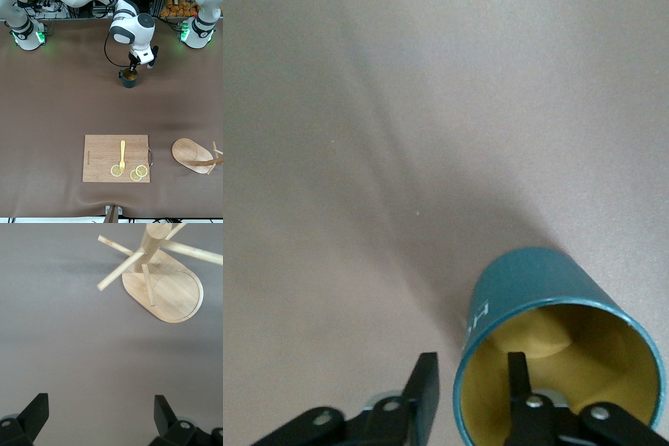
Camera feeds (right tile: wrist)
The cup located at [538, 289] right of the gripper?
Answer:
Yes
